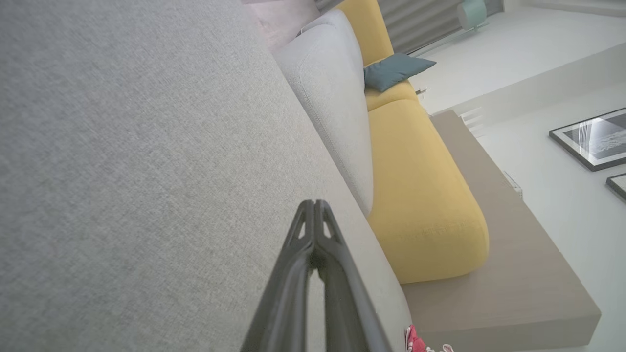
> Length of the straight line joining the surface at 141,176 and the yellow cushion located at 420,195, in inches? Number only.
34.5
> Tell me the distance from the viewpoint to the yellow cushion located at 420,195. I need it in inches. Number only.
34.0
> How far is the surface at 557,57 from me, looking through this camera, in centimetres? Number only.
160.9
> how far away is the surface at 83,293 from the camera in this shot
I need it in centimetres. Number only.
10.9
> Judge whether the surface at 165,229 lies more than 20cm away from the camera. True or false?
False.
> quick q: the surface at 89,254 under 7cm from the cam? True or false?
False.
